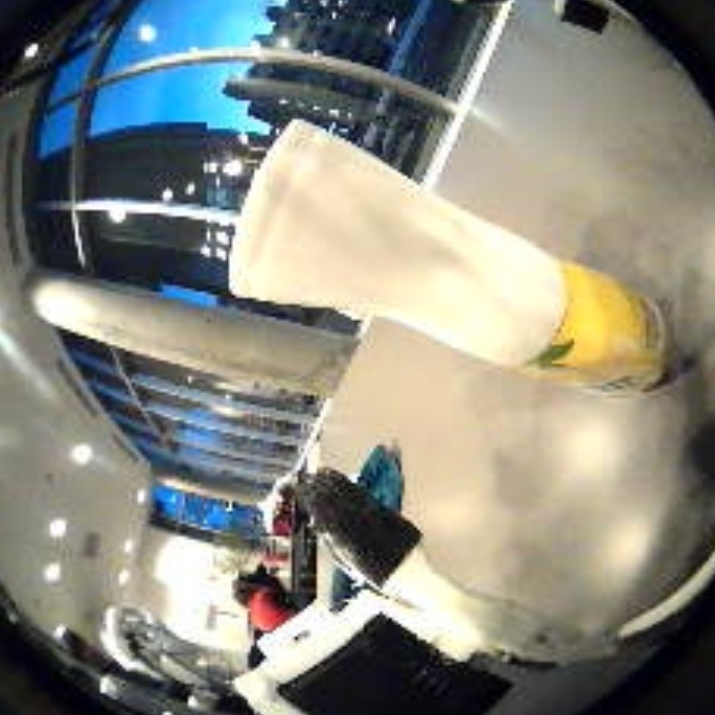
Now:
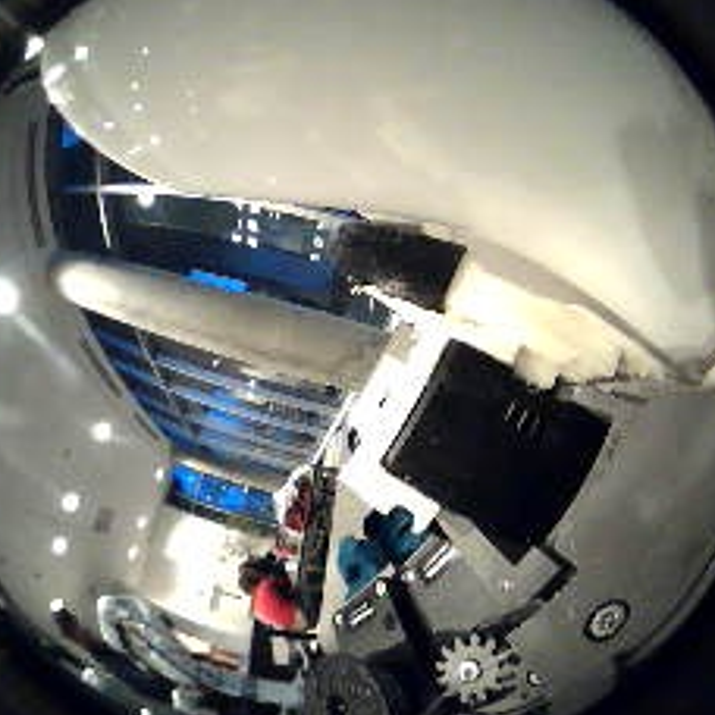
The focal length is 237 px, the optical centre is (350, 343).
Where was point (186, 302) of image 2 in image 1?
[160, 318]
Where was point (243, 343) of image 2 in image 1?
[217, 356]
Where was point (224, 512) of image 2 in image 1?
[209, 531]
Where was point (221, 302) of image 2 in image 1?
[194, 317]
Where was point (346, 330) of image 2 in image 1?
[318, 340]
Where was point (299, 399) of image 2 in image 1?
[276, 410]
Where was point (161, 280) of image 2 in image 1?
[135, 297]
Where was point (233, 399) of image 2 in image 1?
[210, 415]
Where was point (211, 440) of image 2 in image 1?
[191, 458]
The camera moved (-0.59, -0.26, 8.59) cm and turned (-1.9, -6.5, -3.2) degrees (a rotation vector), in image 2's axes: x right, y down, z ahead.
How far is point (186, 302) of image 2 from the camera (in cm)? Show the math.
Match in image 1: (160, 318)
Lens distortion: too large to triangulate
Depth by eye: about 159.3 cm
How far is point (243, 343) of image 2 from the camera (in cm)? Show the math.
Match in image 1: (217, 356)
Lens distortion: too large to triangulate
Depth by eye: about 168.9 cm
